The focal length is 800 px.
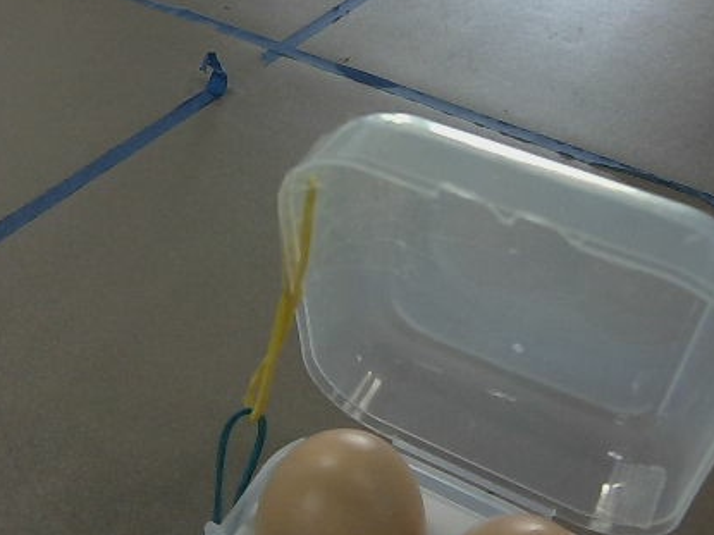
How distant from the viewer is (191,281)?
1.091 feet

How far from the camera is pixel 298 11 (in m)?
0.51

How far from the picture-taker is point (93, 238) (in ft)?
1.14

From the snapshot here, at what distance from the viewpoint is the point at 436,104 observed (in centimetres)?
43.9

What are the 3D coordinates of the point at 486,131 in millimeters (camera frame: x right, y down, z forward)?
(69, -73, 422)

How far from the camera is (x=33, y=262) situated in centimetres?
33.7

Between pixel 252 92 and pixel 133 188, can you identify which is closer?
pixel 133 188

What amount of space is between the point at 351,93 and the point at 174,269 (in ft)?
0.53

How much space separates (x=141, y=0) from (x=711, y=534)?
0.45 meters

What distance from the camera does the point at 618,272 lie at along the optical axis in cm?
20.4

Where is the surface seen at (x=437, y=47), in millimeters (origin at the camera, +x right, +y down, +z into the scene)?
(50, -137, 487)

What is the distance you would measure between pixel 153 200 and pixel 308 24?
188 mm

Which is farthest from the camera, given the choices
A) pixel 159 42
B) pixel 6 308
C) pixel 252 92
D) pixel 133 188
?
pixel 159 42

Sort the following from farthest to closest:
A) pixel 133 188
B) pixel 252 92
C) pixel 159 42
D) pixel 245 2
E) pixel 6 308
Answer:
1. pixel 245 2
2. pixel 159 42
3. pixel 252 92
4. pixel 133 188
5. pixel 6 308

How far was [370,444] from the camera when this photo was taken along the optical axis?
0.20 metres

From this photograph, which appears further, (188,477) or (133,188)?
(133,188)

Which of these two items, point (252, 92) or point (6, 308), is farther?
point (252, 92)

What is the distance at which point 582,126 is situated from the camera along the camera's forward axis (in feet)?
1.41

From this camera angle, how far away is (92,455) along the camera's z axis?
0.27 metres

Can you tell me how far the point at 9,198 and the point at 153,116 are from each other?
8.6 cm

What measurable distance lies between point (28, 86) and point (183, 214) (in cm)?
13.9

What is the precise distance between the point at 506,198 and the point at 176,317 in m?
0.17

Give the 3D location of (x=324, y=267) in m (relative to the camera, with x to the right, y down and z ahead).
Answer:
(-0.009, 0.000, 0.234)
